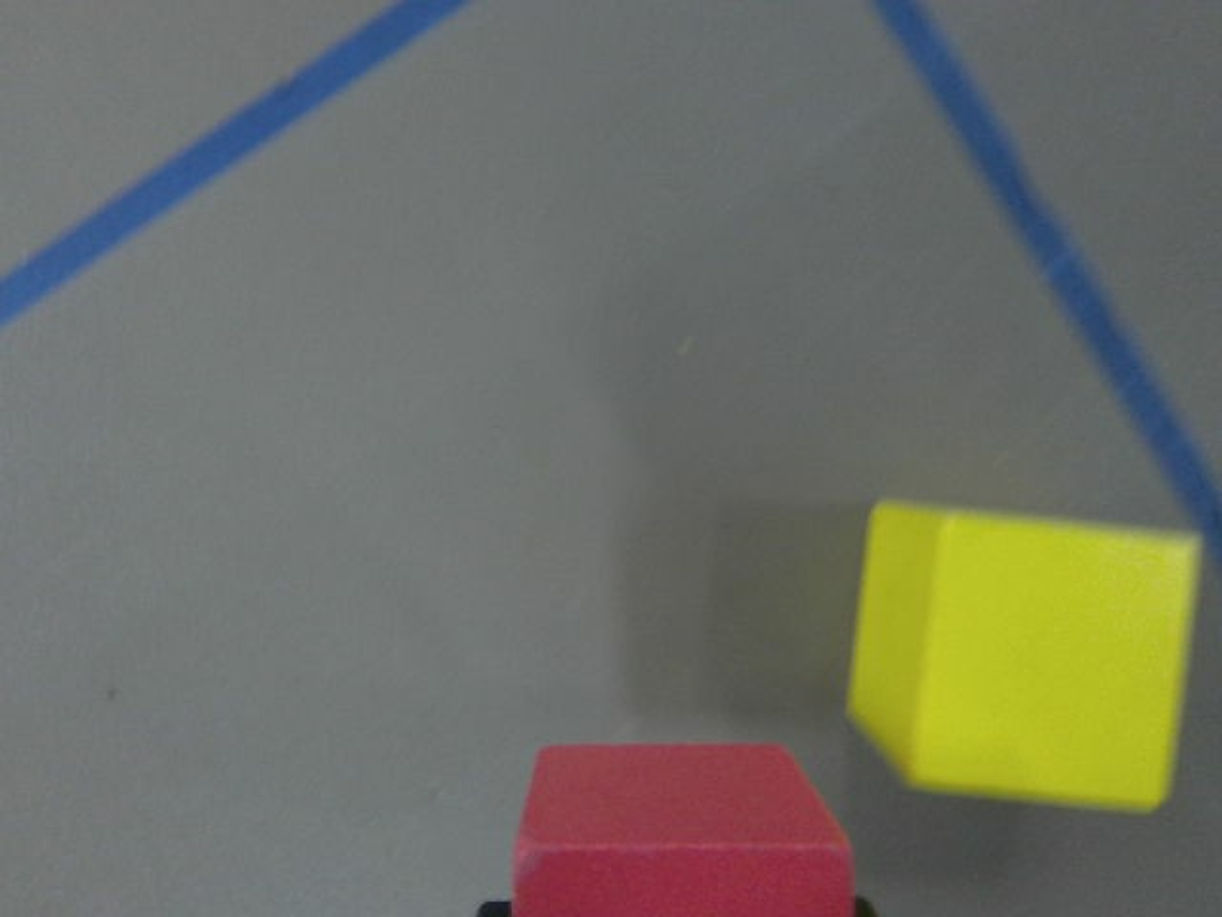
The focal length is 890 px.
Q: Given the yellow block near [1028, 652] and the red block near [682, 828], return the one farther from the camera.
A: yellow block
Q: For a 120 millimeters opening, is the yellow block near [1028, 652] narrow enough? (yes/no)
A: yes
